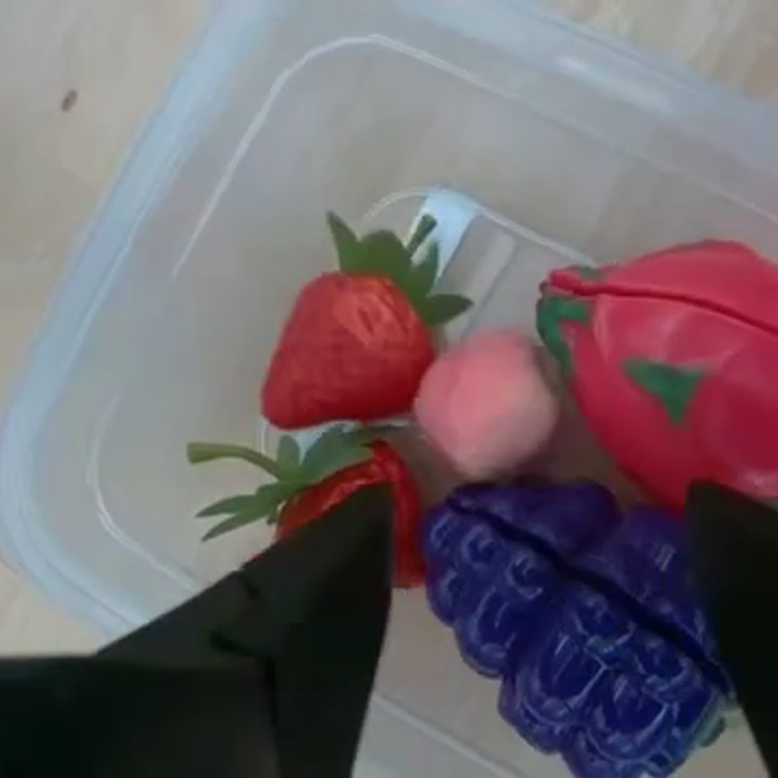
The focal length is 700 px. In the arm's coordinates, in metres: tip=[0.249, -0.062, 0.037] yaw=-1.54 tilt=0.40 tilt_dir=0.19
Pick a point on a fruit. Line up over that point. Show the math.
Fruit: pixel (740, 385)
Going straight down, the gripper lands at: (545, 505)
Error right in the picture ≈ 0.030 m
Error up in the picture ≈ 0.020 m
Picture right, in the arm's axes = (cos(yaw), sin(yaw)) = (cos(-1.54), sin(-1.54)) = (0.031, -1.000)
Picture up, in the arm's axes = (-sin(yaw), cos(yaw)) = (1.000, 0.031)
Move = error right × picture right + error up × picture up = 0.030 × (0.031, -1.000) + 0.020 × (1.000, 0.031) = (0.021, -0.029) m
Target = tip + move = (0.249, -0.062) + (0.021, -0.029) = (0.270, -0.091) m
Length of the move = √(0.021² + (-0.029)²) = 0.036 m
Already lined up (within 0.02 m)? 0.036 ≥ 0.02, so no
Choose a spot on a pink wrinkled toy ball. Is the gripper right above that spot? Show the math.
Pink wrinkled toy ball: pixel (485, 400)
Going straight down, the gripper lands at: (545, 505)
Error right in the picture ≈ -0.010 m
Error up in the picture ≈ 0.018 m
Picture right, in the arm's axes = (cos(yaw), sin(yaw)) = (cos(-1.54), sin(-1.54)) = (0.031, -1.000)
Picture up, in the arm's axes = (-sin(yaw), cos(yaw)) = (1.000, 0.031)
Move = error right × picture right + error up × picture up = -0.010 × (0.031, -1.000) + 0.018 × (1.000, 0.031) = (0.018, 0.011) m
Target = tip + move = (0.249, -0.062) + (0.018, 0.011) = (0.267, -0.051) m
Length of the move = √(0.018² + 0.011²) = 0.021 m
Lined up (within 0.02 m)? 0.021 ≥ 0.02, so no
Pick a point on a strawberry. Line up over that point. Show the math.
Strawberry: pixel (355, 346)
Going straight down, the gripper lands at: (545, 505)
Error right in the picture ≈ -0.036 m
Error up in the picture ≈ 0.029 m
Picture right, in the arm's axes = (cos(yaw), sin(yaw)) = (cos(-1.54), sin(-1.54)) = (0.031, -1.000)
Picture up, in the arm's axes = (-sin(yaw), cos(yaw)) = (1.000, 0.031)
Move = error right × picture right + error up × picture up = -0.036 × (0.031, -1.000) + 0.029 × (1.000, 0.031) = (0.028, 0.037) m
Target = tip + move = (0.249, -0.062) + (0.028, 0.037) = (0.277, -0.025) m
Length of the move = √(0.028² + 0.037²) = 0.046 m
Already lined up (within 0.02 m)? 0.046 ≥ 0.02, so no
